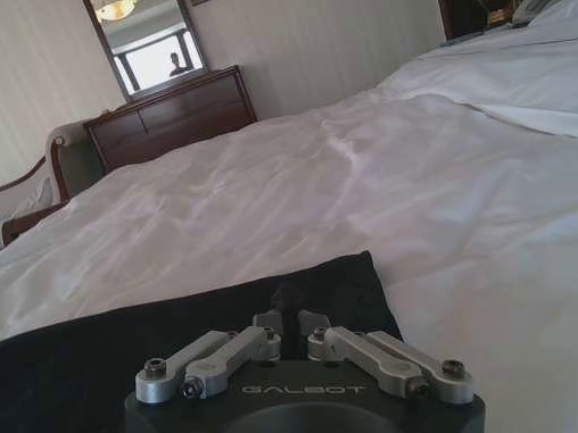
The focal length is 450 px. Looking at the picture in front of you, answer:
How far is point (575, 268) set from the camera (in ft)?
1.043

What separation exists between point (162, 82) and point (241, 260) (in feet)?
10.529

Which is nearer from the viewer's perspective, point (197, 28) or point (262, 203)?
point (262, 203)

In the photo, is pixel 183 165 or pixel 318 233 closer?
pixel 318 233

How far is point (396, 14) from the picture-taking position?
3.351 m

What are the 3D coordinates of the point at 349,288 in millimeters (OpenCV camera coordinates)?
(49, 59, 366)

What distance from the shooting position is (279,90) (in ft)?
11.422

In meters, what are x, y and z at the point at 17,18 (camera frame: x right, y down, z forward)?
(-2.008, -1.468, 3.190)

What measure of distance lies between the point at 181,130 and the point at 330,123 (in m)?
2.065

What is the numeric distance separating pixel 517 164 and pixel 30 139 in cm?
382.0

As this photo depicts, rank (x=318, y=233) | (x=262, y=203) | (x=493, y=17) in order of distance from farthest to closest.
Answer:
(x=493, y=17) > (x=262, y=203) > (x=318, y=233)

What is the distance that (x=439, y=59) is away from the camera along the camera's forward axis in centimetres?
114.2

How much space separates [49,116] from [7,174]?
623 millimetres

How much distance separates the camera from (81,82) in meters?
3.357

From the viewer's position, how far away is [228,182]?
0.870m

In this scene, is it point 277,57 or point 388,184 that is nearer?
point 388,184

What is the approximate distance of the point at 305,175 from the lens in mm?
738

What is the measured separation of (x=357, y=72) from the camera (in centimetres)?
346.7

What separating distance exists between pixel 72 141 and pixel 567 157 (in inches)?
117.61

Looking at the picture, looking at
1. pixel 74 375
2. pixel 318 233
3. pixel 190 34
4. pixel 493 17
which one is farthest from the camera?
pixel 190 34

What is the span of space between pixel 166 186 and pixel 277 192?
378mm

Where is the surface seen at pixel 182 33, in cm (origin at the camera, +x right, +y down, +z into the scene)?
(-79.3, -136.6, 328.8)

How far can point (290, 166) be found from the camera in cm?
83.2
